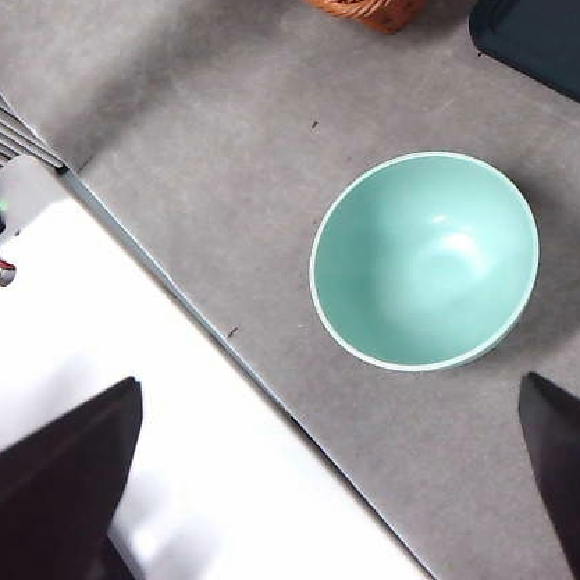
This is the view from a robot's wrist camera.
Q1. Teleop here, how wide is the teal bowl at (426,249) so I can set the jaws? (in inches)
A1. About 4.6 in

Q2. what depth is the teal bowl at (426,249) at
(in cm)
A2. About 37.4 cm

